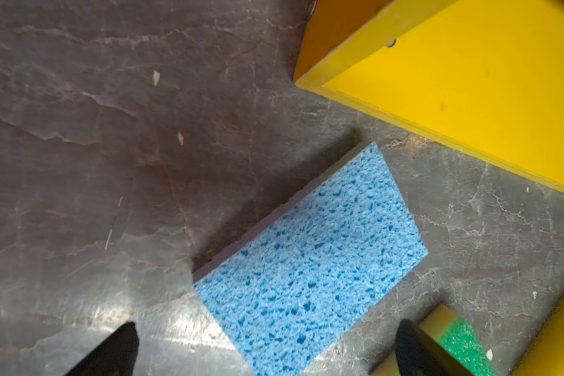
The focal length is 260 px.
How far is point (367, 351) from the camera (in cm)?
17.2
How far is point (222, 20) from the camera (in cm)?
13.2
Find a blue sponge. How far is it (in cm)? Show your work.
Pixel: (286, 289)
Endpoints: (229, 337), (404, 201)
Size in pixels = √((404 - 229)² + (337 - 201)²) = 222 px
Real size ≈ 11.9 cm
Distance = focal length × real size / size in pixels = 260 × 11.9 / 222 = 13.9 cm
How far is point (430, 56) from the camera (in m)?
0.150
